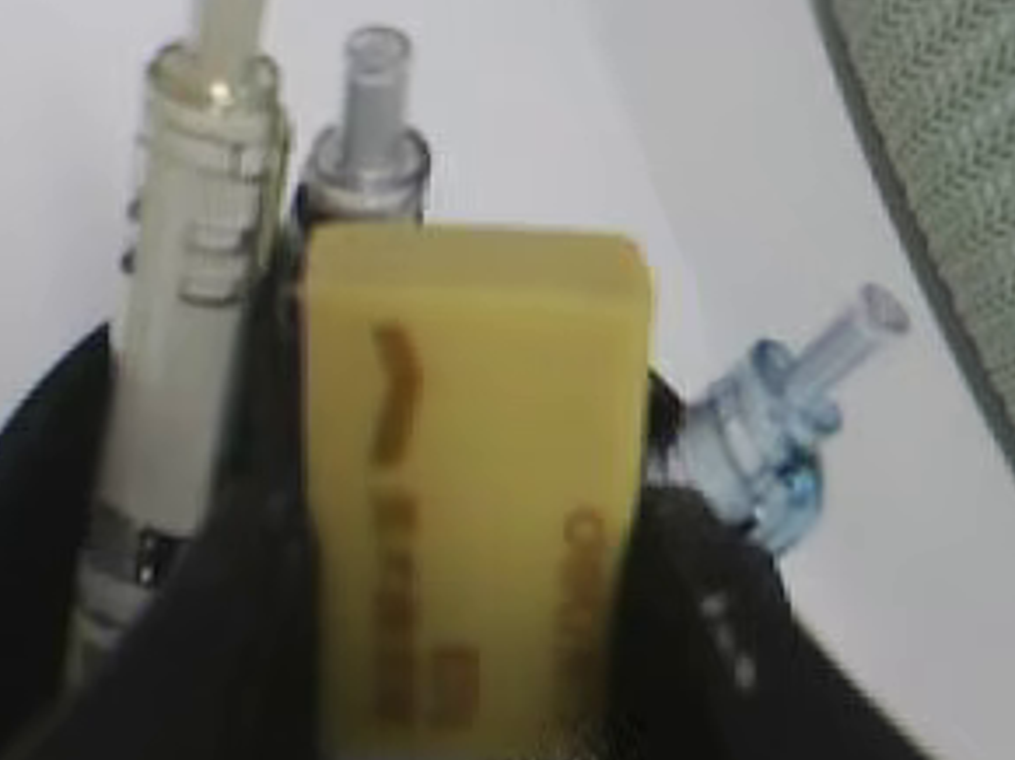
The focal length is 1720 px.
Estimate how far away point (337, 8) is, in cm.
28.7
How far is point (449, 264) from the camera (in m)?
0.107
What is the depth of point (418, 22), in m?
0.292
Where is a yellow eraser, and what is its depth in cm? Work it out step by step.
Location: (474, 351)
Edges: (476, 229), (476, 758)
Span in the image = 758 - 229 = 529 px
Physical span ≈ 3.4 cm
Depth = focal length · physical span / span in the image = 1720 · 3.4 / 529 = 11.1 cm
